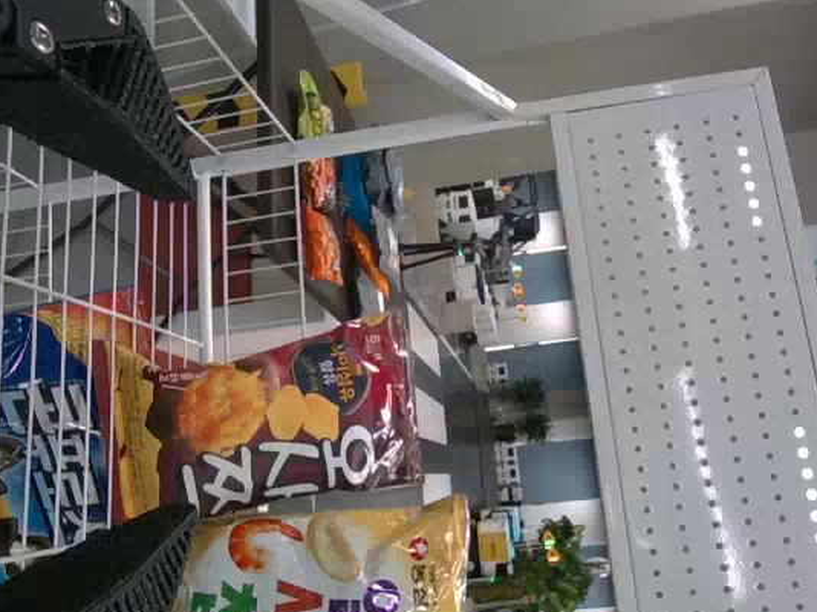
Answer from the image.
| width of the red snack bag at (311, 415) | 4.5 inches. |
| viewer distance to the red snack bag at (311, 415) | 18.7 inches. |
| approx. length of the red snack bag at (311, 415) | 8.4 inches. |
